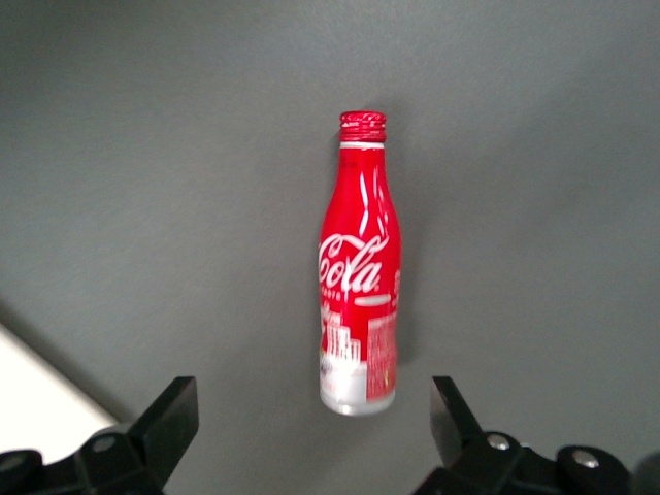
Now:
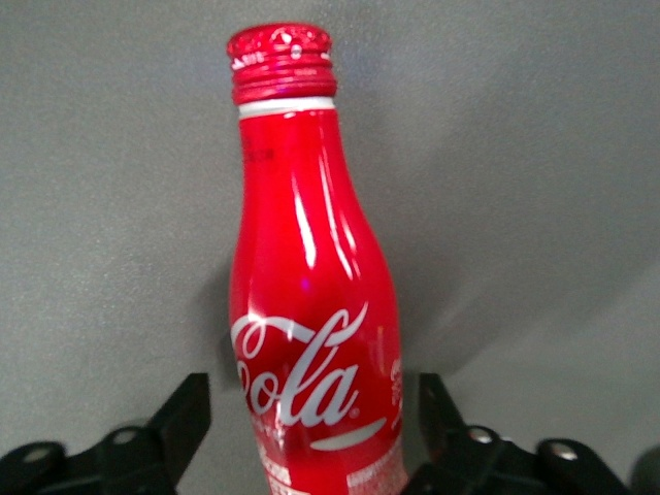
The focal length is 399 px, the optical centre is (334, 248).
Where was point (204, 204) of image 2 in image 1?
[312, 186]
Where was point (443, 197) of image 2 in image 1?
[431, 196]
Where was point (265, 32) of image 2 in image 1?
[360, 114]
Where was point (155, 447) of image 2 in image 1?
on the gripper
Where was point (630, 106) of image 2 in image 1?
[530, 160]
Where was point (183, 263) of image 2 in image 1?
[296, 215]
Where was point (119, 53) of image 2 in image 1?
[284, 111]
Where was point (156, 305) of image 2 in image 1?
[279, 235]
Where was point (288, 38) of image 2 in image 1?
[370, 118]
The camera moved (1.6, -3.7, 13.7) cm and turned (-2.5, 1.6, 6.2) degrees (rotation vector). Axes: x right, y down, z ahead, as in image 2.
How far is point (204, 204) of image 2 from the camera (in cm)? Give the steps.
Match in image 1: (312, 186)
Lens distortion: small
Corrected for the turn = (312, 186) rotated by (2.5, -1.6, -6.2) degrees = (293, 171)
Disparity in x = 293 − 204 = 89 px
Pixels from centre = 293 − 334 = -41 px
Depth = (focal length × move right − pixels from centre × move ahead) ÷ disparity = (399 × 1.6 − (-41) × 13.7) ÷ 89 = (638.4 − (-561.7)) ÷ 89 = 1200.1 ÷ 89 = 13.5 cm
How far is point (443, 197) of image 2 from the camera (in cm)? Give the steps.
Match in image 1: (431, 196)
Lens distortion: small
Corrected for the turn = (431, 196) rotated by (2.5, -1.6, -6.2) degrees = (413, 169)
Disparity in x = 413 − 443 = -30 px
Pixels from centre = 413 − 334 = 79 px
Depth = (focal length × move right − pixels from centre × move ahead) ÷ disparity = (399 × 1.6 − 79 × 13.7) ÷ (-30) = (638.4 − 1082.3) ÷ (-30) = -443.9 ÷ (-30) = 14.8 cm
